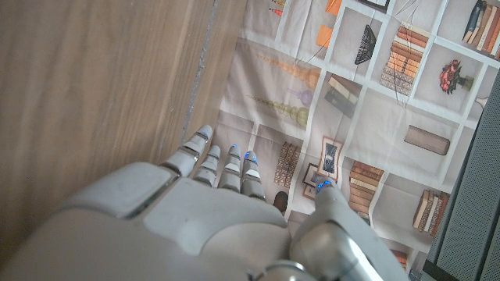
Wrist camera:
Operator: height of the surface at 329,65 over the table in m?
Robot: 0.286
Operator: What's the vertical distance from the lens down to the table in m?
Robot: 0.095
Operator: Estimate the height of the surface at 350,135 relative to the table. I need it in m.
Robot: 0.417
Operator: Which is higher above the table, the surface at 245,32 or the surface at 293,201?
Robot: surface at 293,201
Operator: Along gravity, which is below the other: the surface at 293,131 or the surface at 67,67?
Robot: surface at 67,67
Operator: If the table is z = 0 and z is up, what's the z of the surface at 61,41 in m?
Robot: 0.000
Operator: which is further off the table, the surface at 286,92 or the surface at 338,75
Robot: surface at 338,75
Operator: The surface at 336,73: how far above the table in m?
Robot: 0.316
